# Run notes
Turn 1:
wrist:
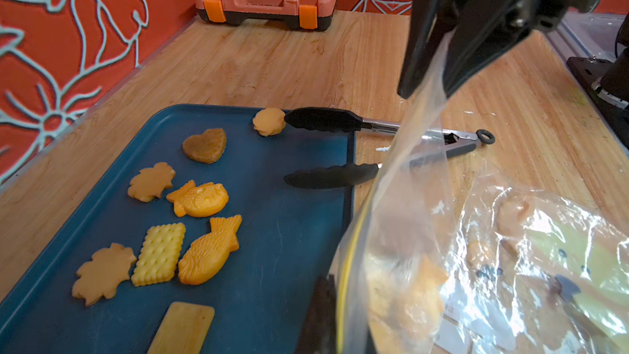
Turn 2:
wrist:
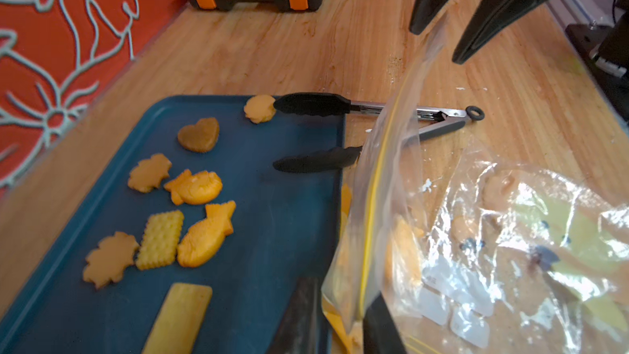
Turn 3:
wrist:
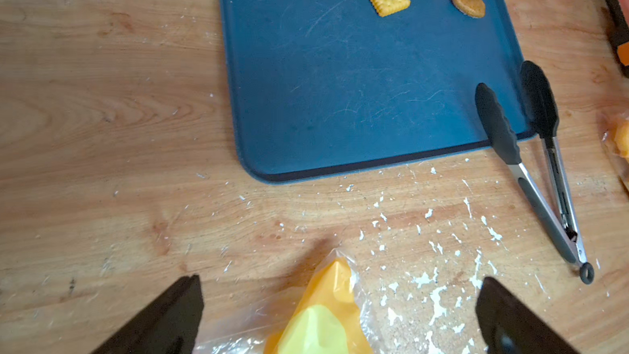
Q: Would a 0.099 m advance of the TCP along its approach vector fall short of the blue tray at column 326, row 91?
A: yes
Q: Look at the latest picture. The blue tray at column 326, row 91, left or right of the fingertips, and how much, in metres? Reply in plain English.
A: About 0.014 m to the left.
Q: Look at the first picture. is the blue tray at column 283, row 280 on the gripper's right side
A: no
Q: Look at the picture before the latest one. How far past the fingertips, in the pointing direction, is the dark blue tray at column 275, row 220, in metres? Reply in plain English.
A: The dark blue tray at column 275, row 220: 0.142 m.
